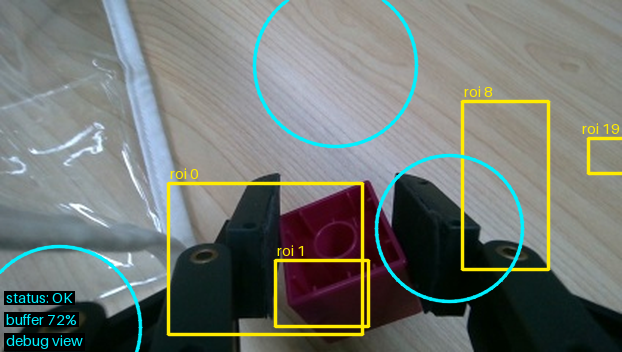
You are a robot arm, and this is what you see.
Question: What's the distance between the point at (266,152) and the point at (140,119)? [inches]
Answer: 2.4 inches

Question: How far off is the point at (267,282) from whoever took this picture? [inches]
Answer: 2.9 inches

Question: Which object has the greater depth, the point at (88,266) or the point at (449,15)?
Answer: the point at (449,15)

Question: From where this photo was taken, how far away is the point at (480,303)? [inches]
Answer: 2.5 inches

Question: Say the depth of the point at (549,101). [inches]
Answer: 6.0 inches

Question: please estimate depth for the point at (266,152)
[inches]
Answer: 5.5 inches

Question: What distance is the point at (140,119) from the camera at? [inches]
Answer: 5.7 inches

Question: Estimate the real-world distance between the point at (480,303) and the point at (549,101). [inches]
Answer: 5.3 inches

